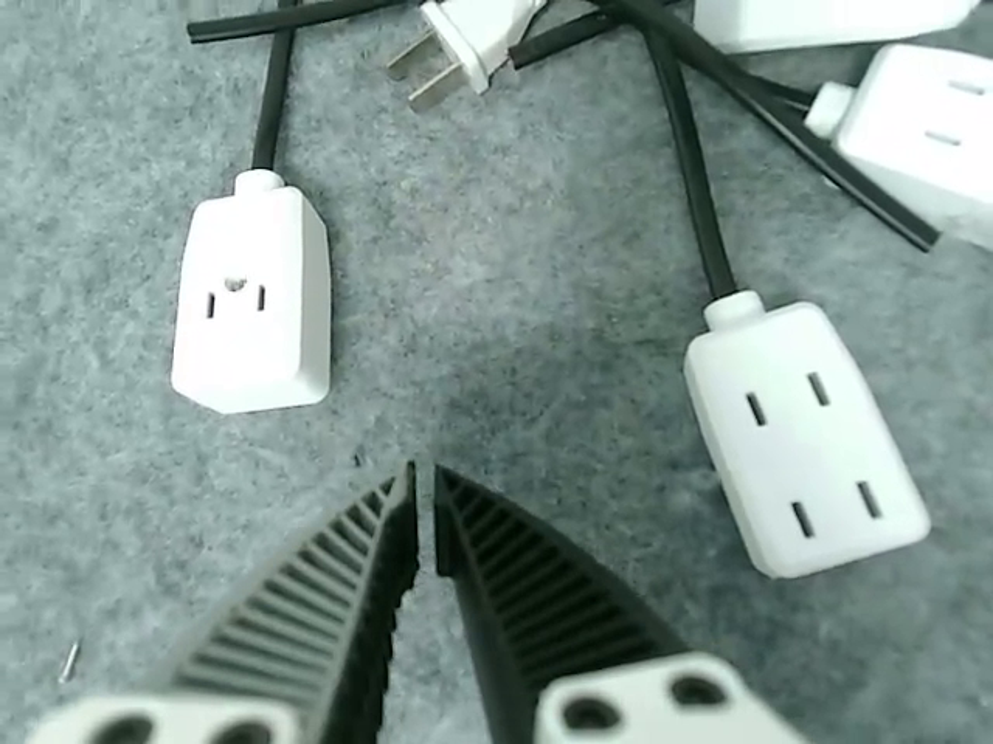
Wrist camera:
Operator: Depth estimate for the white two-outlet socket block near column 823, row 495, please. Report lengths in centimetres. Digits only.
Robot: 12.7
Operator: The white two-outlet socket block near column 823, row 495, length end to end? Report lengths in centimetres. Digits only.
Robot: 5.6
